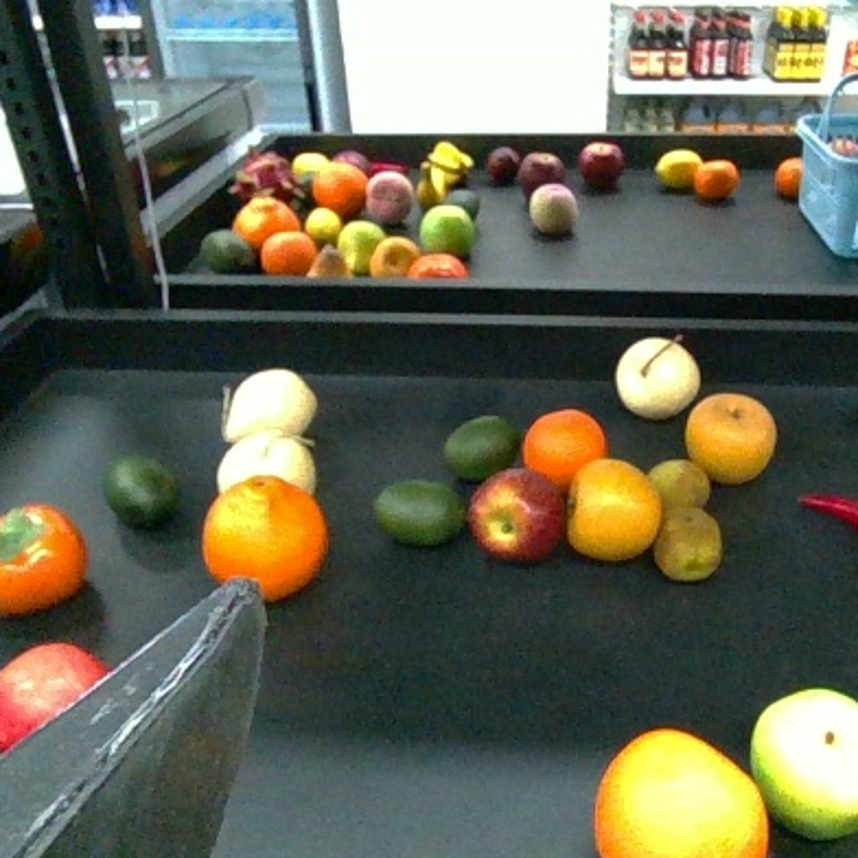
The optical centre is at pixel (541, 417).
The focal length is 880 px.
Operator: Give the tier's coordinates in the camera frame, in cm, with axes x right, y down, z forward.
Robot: (-3.2, 20.7, 60.8)
